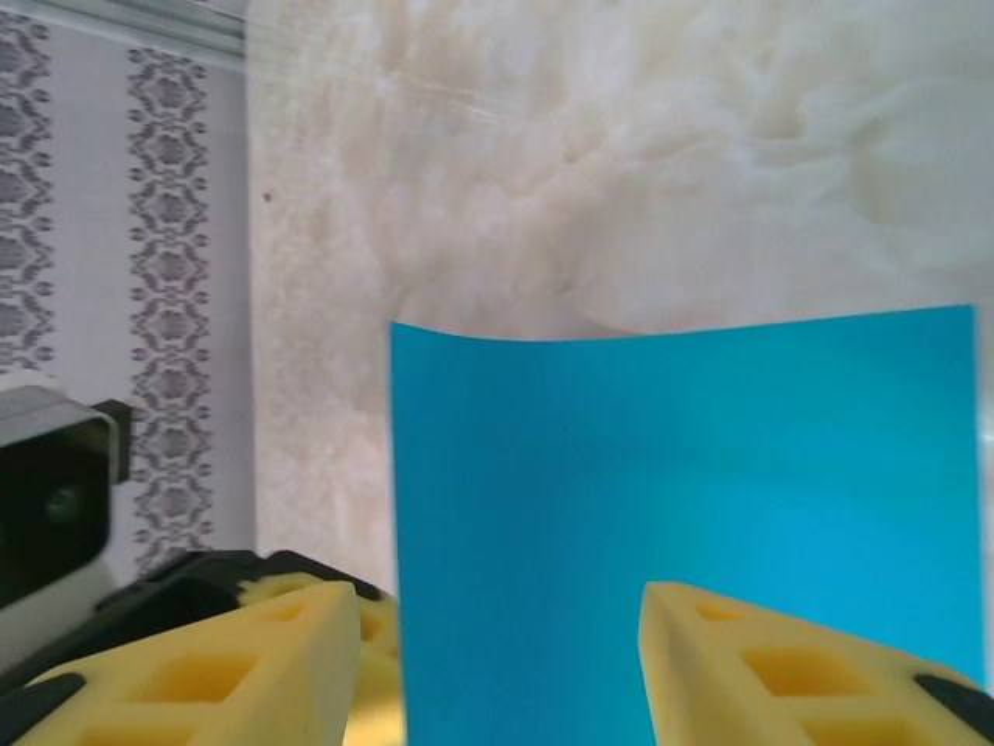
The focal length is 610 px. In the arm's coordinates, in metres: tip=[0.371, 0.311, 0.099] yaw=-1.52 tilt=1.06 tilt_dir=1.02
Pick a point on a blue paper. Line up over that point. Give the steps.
Blue paper: at (785, 467)
Where the gripper would land: (811, 542)
Gap right in the picture ≈ -0.005 m
Gap up in the picture ≈ 0.017 m
Picture right, in the arm's axes = (cos(yaw), sin(yaw)) = (cos(-1.52), sin(-1.52)) = (0.051, -0.999)
Picture up, in the arm's axes = (-sin(yaw), cos(yaw)) = (0.999, 0.051)
Move = gap right × picture right + gap up × picture up = -0.005 × (0.051, -0.999) + 0.017 × (0.999, 0.051) = (0.017, 0.006) m
New position = tip + move = (0.371, 0.311) + (0.017, 0.006) = (0.388, 0.317) m
Distance to move = √(0.017² + 0.006²) = 0.018 m
Lined up already (within 0.02 m)? 0.018 < 0.02, so yes
